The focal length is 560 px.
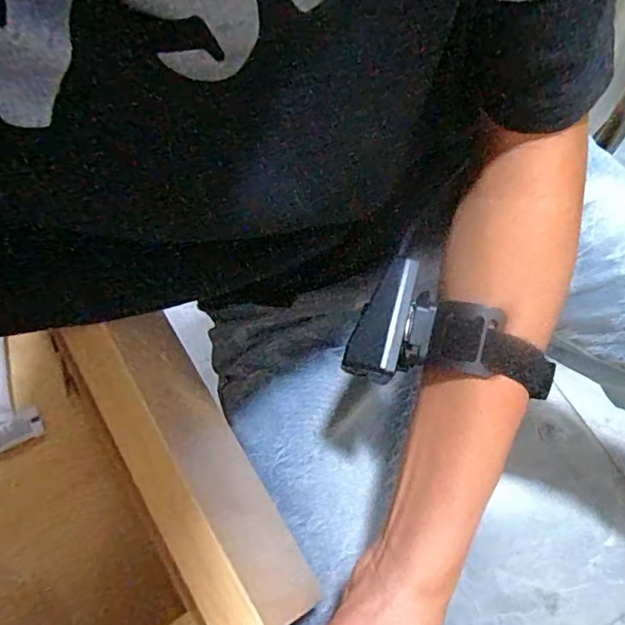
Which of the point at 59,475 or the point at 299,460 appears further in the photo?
the point at 299,460

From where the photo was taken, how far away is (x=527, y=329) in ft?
0.891

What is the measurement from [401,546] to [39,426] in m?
0.232

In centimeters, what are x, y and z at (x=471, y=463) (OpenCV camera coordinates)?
(7.9, 7.5, 26.5)

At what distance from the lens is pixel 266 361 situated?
0.429 m

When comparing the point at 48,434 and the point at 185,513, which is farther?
the point at 48,434

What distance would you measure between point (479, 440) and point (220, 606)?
0.137m

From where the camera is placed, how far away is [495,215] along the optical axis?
28.0 centimetres

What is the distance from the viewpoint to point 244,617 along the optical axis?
0.197 metres

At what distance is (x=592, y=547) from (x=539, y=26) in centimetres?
80.8

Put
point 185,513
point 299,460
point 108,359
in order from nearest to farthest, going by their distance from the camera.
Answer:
point 185,513 → point 108,359 → point 299,460

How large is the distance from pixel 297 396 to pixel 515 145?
23.0cm

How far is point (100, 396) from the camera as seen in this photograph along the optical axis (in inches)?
9.42

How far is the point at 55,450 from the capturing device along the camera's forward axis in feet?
1.188

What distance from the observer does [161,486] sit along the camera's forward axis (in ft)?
0.723

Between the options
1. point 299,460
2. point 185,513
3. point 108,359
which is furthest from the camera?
point 299,460

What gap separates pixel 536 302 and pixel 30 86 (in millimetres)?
224

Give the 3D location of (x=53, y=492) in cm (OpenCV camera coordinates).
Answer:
(-14.7, 10.7, 35.4)

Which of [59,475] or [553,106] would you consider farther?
[59,475]

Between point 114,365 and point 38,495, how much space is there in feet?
0.529

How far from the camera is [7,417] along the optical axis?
36.9 cm

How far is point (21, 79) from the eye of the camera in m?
0.186

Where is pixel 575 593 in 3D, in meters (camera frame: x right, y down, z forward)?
(0.392, 0.418, 0.769)
